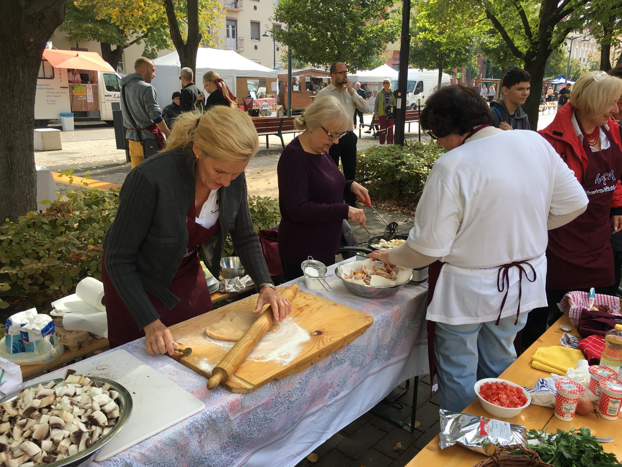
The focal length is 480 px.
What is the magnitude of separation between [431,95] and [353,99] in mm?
5721

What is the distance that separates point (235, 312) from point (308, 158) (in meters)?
1.07

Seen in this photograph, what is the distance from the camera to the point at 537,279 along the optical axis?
206 centimetres

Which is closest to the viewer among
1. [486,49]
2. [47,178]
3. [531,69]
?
[47,178]

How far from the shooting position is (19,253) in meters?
3.49

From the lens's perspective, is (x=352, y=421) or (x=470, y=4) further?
(x=470, y=4)

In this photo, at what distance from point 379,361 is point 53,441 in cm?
142

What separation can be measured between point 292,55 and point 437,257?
17398mm

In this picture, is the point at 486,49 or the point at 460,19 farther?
the point at 486,49

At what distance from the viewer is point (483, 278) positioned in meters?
1.96

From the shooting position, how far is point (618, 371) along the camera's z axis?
6.30 ft

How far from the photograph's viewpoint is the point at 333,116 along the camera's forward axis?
8.63ft

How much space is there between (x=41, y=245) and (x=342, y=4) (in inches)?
597

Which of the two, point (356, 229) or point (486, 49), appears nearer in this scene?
point (356, 229)

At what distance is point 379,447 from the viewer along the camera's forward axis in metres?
2.67

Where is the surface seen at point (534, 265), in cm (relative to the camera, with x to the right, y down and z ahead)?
(94, 14, 203)

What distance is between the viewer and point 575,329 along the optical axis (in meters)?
2.43

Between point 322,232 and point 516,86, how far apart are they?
2.56 meters

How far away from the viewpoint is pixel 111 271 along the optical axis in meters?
1.75

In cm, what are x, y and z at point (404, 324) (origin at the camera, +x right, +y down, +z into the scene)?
(46, 44, 236)

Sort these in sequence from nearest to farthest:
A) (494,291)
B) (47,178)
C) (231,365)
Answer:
1. (231,365)
2. (494,291)
3. (47,178)

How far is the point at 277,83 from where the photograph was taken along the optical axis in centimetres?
2805

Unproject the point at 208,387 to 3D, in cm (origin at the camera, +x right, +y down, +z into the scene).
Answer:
(-32, 47, 149)
